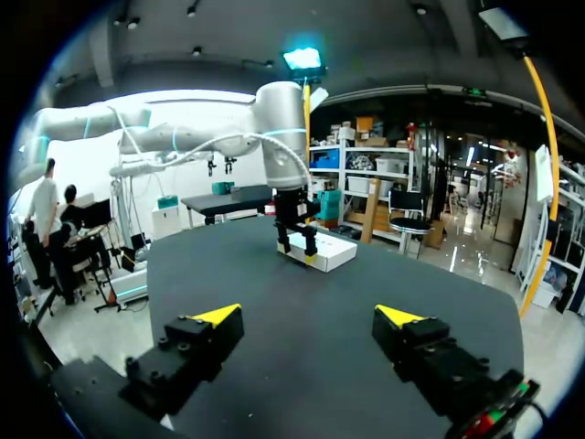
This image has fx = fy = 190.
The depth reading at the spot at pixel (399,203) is 1.6 m.
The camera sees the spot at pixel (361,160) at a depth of 2.7 m.
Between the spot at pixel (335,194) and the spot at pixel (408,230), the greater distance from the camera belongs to the spot at pixel (335,194).
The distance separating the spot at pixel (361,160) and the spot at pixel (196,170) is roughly 2.7 m.
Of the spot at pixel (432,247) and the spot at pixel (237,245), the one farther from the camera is the spot at pixel (432,247).
